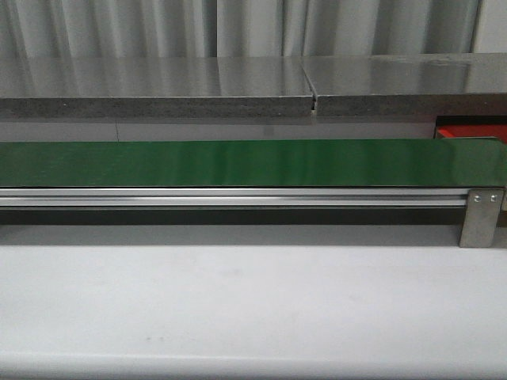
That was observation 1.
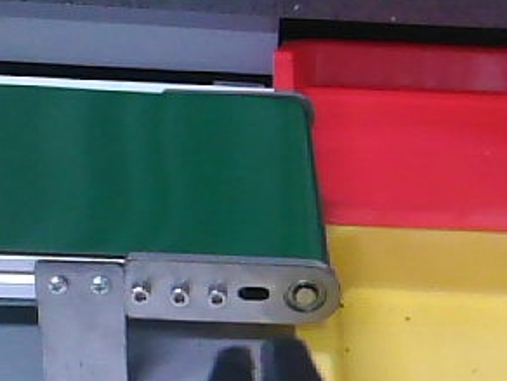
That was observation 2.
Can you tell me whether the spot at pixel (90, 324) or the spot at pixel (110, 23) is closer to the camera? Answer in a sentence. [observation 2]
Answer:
The spot at pixel (90, 324) is nearer.
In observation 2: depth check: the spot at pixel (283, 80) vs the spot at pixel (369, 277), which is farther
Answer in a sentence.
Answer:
The spot at pixel (283, 80) is farther.
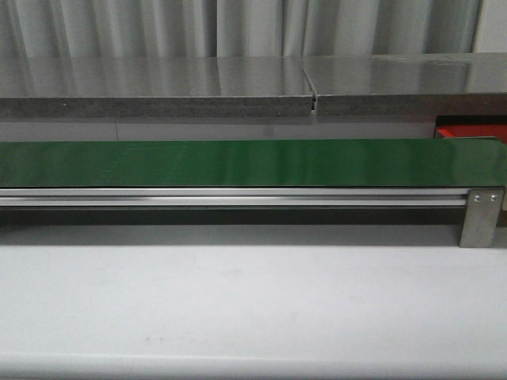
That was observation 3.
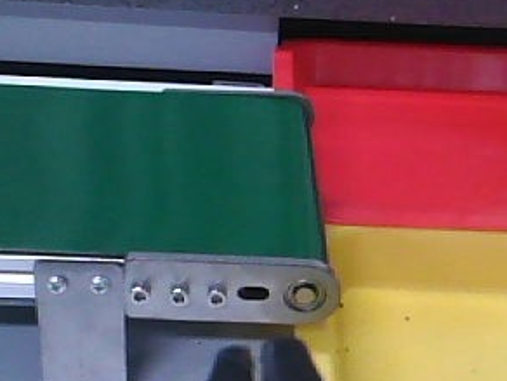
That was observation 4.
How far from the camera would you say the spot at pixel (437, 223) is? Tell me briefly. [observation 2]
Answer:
Close to 416 millimeters.
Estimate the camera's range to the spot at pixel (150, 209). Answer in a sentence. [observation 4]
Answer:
It's roughly 349 millimeters from the lens.
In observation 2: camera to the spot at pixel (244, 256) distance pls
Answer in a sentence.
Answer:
The depth is 322 millimeters.
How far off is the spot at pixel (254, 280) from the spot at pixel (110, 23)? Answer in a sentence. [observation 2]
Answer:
I get 341 millimeters.
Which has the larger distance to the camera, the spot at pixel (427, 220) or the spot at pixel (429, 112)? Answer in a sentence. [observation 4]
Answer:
The spot at pixel (429, 112) is further away.
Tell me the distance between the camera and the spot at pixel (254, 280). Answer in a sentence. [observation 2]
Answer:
It's roughly 321 millimeters from the lens.
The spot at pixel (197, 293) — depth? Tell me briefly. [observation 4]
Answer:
Around 321 millimeters.
